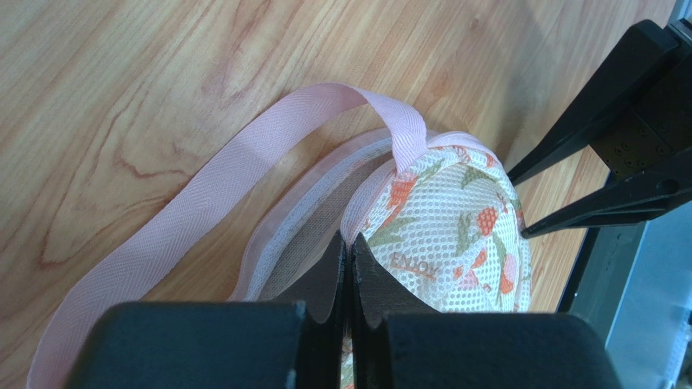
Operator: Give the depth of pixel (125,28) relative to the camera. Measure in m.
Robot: Estimated at 0.119 metres.
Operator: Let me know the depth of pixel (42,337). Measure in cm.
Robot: Roughly 11.7 centimetres from the viewpoint.
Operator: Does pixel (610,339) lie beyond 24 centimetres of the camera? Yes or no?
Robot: Yes
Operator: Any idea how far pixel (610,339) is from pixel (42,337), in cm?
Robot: 54.1 centimetres or so.
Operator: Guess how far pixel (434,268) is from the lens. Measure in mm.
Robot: Looks like 163 millimetres.
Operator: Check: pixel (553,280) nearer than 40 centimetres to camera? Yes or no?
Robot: Yes
